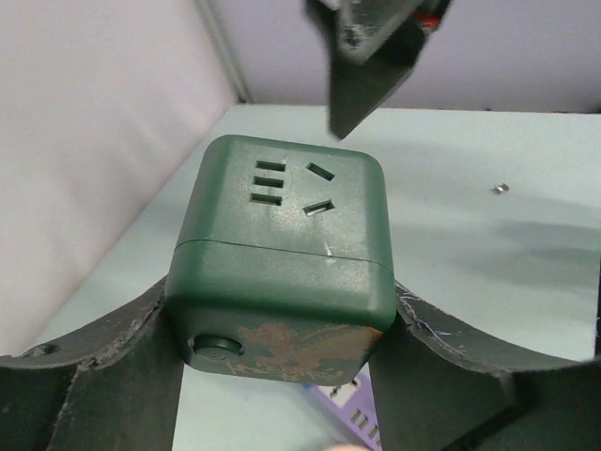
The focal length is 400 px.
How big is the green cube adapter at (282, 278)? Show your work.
Actual size ≈ 7.3 cm
Opposite edges: (271, 379), (298, 144)
Size in the image = √((298 − 271)² + (379 − 144)²) = 237 px
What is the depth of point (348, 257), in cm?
10.0
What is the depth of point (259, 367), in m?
0.122
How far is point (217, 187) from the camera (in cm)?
11.0
